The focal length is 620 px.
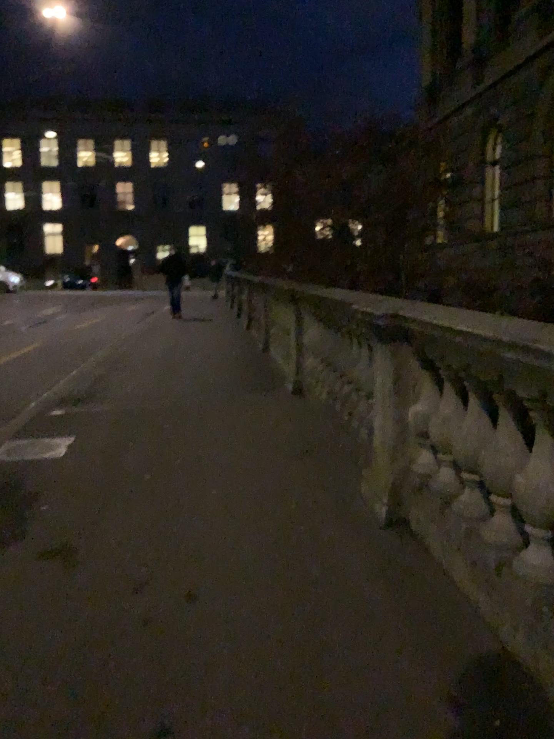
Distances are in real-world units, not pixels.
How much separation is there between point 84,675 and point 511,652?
1363 millimetres

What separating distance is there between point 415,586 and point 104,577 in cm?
130

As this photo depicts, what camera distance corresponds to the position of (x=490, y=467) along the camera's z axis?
225 centimetres

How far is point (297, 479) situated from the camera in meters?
3.74

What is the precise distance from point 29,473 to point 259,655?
256cm

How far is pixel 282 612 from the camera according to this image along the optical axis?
7.58 ft

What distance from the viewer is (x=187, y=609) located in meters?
2.37

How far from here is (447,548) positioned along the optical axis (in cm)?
249

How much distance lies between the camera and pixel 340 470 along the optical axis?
384cm

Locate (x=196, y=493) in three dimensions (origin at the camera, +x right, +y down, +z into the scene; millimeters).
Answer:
(-460, 765, 3580)

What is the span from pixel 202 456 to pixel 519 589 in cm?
261

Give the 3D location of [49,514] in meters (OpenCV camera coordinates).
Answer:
(-1.24, 0.83, 3.38)

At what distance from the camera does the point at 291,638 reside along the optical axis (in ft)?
7.05

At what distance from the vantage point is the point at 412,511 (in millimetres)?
2932

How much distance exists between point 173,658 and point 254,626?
0.31m

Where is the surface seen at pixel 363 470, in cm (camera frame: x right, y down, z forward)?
(50, 62, 350)

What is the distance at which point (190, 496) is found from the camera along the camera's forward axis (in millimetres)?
3541
